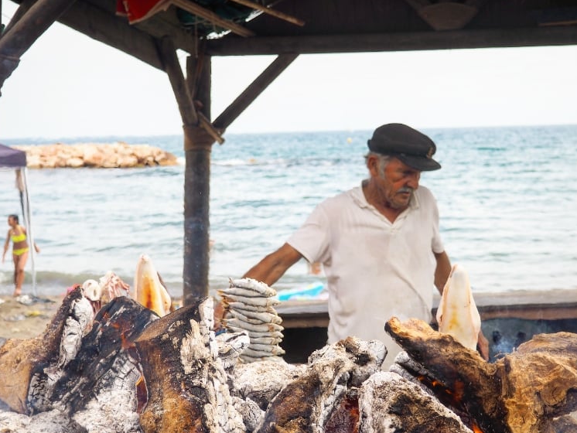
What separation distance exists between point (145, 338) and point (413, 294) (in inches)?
70.2

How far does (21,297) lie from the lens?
38.8ft

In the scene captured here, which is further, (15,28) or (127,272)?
(127,272)

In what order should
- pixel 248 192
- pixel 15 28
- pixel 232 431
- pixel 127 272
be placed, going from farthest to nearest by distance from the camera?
pixel 248 192 > pixel 127 272 > pixel 15 28 > pixel 232 431

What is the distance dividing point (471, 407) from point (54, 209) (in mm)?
27558

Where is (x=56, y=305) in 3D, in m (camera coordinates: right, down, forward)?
(-4.09, 1.56, 11.55)

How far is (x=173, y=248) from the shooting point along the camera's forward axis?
20167 mm

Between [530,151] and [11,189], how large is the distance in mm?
29705

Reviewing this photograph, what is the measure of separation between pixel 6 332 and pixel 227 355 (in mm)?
8127

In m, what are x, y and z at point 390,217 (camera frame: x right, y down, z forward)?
(0.52, 0.01, 3.32)

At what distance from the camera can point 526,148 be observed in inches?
1638

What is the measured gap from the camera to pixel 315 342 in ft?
17.0

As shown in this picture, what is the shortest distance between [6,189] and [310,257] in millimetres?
32689

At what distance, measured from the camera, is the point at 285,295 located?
34.5 ft

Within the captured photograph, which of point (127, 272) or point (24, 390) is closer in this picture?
point (24, 390)

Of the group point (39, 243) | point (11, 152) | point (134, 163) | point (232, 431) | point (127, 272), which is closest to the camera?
point (232, 431)

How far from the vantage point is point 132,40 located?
474cm

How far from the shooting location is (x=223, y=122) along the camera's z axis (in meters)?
5.69

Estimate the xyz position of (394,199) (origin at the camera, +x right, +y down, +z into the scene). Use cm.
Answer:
(52, -9, 323)

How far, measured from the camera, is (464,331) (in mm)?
2216

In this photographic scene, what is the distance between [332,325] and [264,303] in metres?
1.10

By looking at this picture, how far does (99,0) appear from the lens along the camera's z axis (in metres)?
4.29

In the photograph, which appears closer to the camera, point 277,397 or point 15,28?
point 277,397
